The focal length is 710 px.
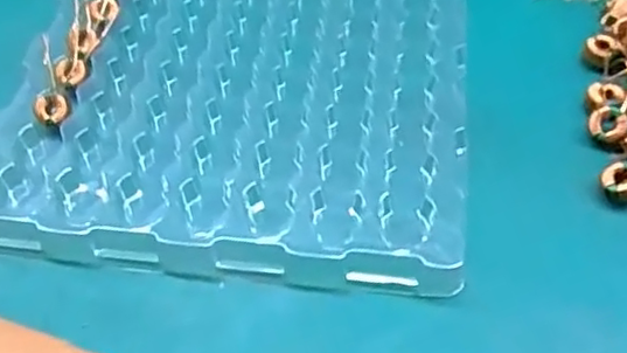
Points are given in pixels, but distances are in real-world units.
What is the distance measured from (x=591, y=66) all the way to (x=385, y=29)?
0.429ft

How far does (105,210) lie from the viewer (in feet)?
1.304

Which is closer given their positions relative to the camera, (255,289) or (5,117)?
(255,289)

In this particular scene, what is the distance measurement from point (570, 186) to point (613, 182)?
24mm

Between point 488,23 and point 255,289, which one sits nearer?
point 255,289

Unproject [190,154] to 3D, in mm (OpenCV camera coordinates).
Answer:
(-74, -13, 424)

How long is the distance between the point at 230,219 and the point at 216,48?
14.0 centimetres

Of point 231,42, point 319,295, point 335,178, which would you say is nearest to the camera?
point 319,295

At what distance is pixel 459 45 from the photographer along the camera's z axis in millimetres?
457

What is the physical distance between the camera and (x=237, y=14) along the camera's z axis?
50.0 cm

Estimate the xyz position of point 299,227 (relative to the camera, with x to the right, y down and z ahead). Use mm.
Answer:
(-8, 28, 390)

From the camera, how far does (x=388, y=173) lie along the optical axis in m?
0.410

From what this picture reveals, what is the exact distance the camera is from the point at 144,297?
1.271 ft

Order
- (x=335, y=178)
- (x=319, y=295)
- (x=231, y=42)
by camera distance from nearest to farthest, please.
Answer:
(x=319, y=295) → (x=335, y=178) → (x=231, y=42)

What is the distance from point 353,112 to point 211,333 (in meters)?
0.159

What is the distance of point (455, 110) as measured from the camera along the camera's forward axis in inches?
16.96

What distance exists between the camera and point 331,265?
376mm

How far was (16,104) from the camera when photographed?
43.8cm

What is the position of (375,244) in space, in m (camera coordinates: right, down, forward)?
(0.032, 0.036, 0.380)

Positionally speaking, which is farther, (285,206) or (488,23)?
(488,23)

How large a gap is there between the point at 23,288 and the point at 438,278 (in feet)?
0.761

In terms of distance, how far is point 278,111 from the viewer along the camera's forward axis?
44.7cm

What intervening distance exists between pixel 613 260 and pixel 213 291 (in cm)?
21.6
